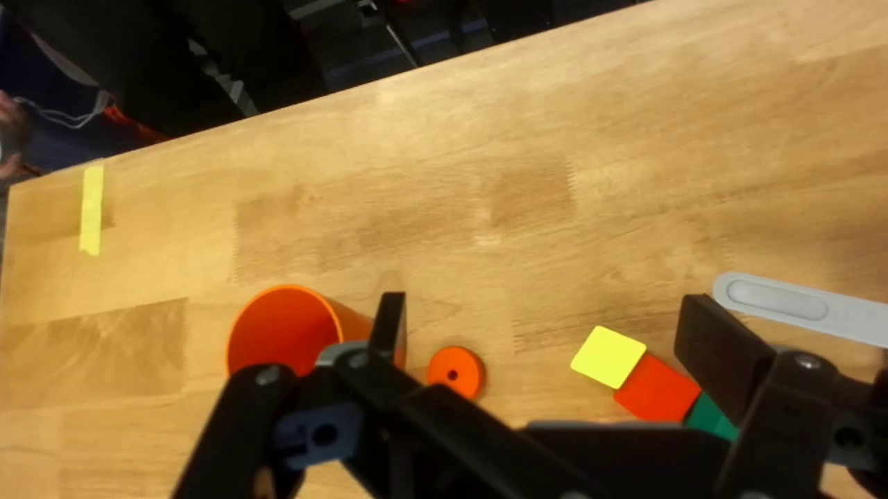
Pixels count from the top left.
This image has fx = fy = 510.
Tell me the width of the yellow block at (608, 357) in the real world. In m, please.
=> approx. 0.029 m
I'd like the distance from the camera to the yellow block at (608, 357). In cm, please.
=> approx. 27.8 cm
